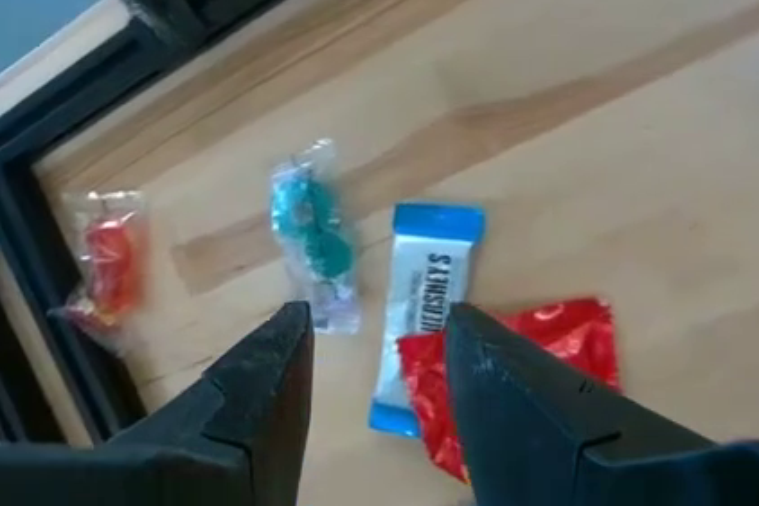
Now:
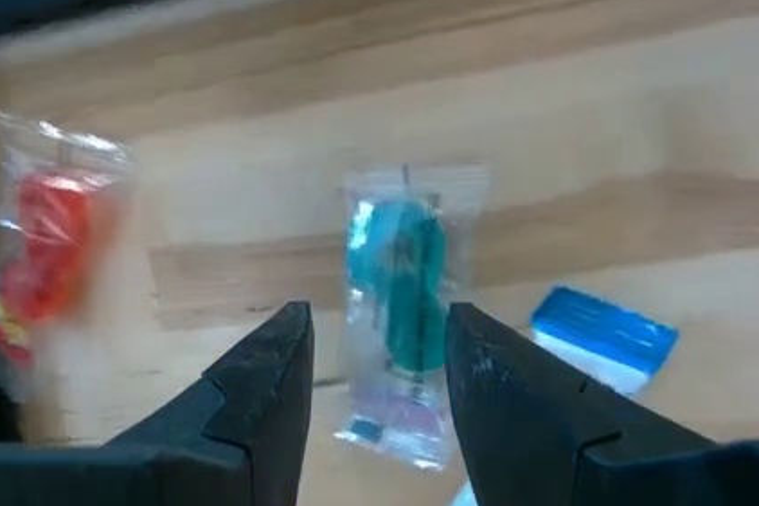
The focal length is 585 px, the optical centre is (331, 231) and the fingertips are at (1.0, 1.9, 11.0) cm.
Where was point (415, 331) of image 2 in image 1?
[319, 253]
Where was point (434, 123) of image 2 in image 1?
[303, 123]
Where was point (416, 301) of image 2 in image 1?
[316, 236]
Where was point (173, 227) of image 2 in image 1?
[179, 231]
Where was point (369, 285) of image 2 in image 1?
[288, 235]
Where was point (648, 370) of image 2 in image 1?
[474, 239]
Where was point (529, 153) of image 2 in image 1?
[365, 125]
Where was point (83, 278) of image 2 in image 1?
[137, 276]
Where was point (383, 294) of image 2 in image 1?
[300, 239]
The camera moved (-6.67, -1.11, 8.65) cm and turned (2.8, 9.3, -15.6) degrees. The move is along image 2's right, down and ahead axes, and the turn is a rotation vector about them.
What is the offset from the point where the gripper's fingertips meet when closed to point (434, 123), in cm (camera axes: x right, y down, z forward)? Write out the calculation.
In image 1: (303, 123)
Lens distortion: small
Corrected for the turn = (303, 123) rotated by (-2.8, -9.3, 15.6) degrees = (235, 134)
Disparity in x = 235 - 434 = -199 px
Pixels from centre = 235 - 331 = -96 px
Depth = (focal length · move right - pixels from centre · move ahead) / disparity = (585 · (-6.67) - (-96) · 8.65) / (-199) = (-3901.95 - (-830.4)) / (-199) = -3071.55 / (-199) = 15.4 cm
Right of the camera = (x - centre x) · depth / focal length = (434 - 331) · 15.4 / 585 = 2.7 cm
Down from the camera = (y - centre y) · depth / focal length = (123 - 231) · 15.4 / 585 = -2.8 cm
Offset = (right, down, depth) - fingertips = (2.7, -2.8, 15.4) - (1.0, 1.9, 11.0) = (1.7, -4.7, 4.4) cm
Is that point where the fingertips would close? no
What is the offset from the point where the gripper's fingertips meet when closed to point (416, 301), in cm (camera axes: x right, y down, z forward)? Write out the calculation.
In image 1: (316, 236)
Lens distortion: small
Corrected for the turn = (316, 236) rotated by (-2.8, -9.3, 15.6) degrees = (216, 247)
Disparity in x = 216 - 416 = -200 px
Pixels from centre = 216 - 331 = -115 px
Depth = (focal length · move right - pixels from centre · move ahead) / disparity = (585 · (-6.67) - (-115) · 8.65) / (-200) = (-3901.95 - (-994.75)) / (-200) = -2907.2 / (-200) = 14.5 cm
Right of the camera = (x - centre x) · depth / focal length = (416 - 331) · 14.5 / 585 = 2.1 cm
Down from the camera = (y - centre y) · depth / focal length = (301 - 231) · 14.5 / 585 = 1.7 cm
Offset = (right, down, depth) - fingertips = (2.1, 1.7, 14.5) - (1.0, 1.9, 11.0) = (1.1, -0.2, 3.5) cm
Is that point where the fingertips would close? no
